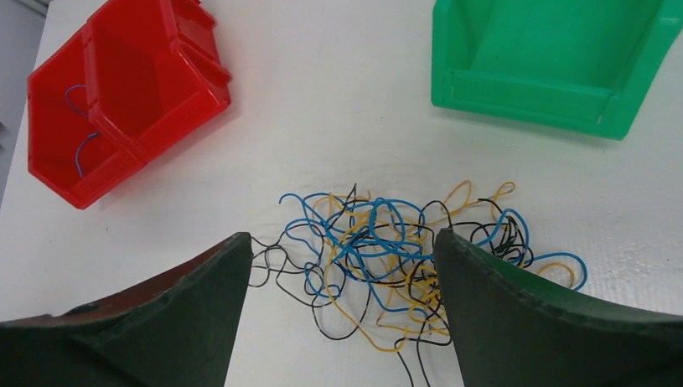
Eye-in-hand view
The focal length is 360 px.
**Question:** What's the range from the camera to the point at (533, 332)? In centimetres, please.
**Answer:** It's 7.1 centimetres away.

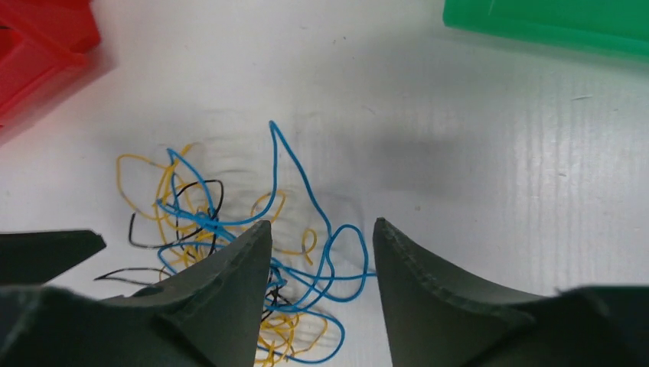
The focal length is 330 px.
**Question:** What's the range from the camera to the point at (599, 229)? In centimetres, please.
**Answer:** It's 13.6 centimetres away.

